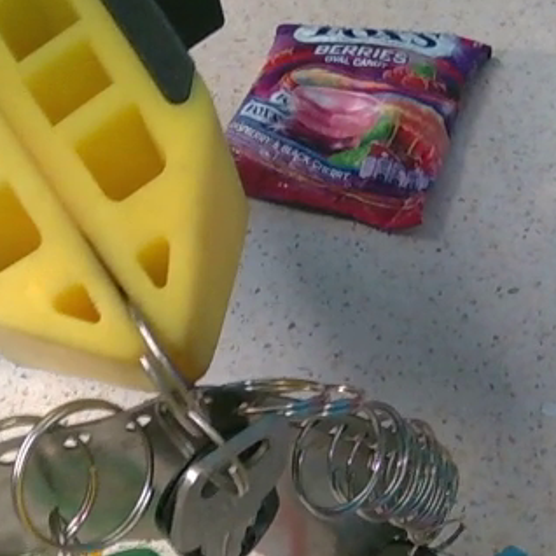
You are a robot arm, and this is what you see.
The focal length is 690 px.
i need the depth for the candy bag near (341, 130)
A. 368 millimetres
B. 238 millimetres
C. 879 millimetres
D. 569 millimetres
A
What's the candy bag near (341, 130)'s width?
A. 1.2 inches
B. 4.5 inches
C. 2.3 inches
B
